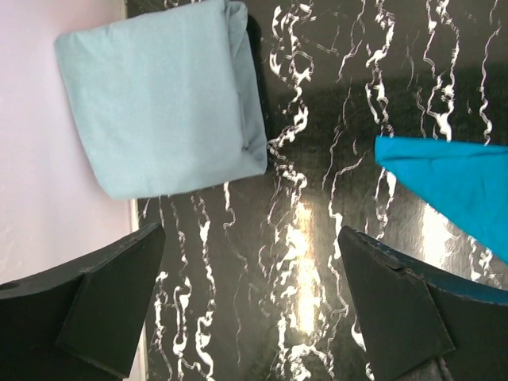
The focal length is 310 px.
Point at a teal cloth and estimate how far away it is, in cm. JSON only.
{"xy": [161, 85], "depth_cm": 35.3}
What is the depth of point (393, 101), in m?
0.333
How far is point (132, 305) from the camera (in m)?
0.114
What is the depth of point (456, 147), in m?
0.315
